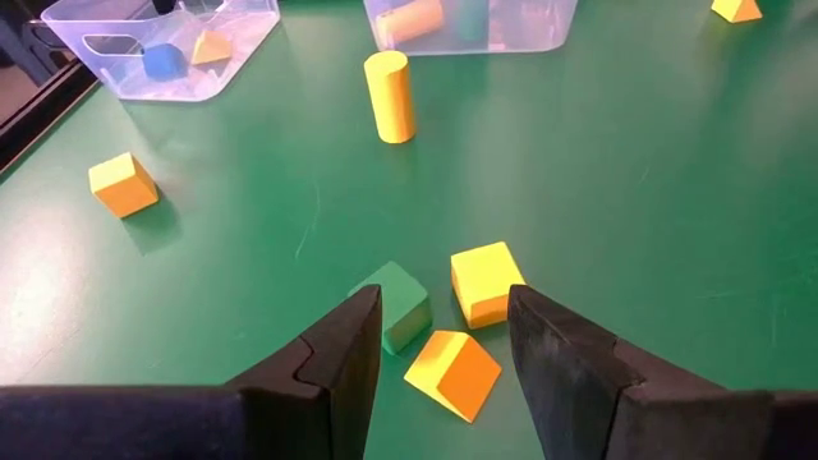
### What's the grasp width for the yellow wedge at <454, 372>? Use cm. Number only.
3.7

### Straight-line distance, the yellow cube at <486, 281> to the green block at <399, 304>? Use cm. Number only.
4.4

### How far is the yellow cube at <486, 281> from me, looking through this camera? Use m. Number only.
0.202

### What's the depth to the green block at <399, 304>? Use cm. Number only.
20.0

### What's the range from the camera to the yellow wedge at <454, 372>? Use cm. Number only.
19.0

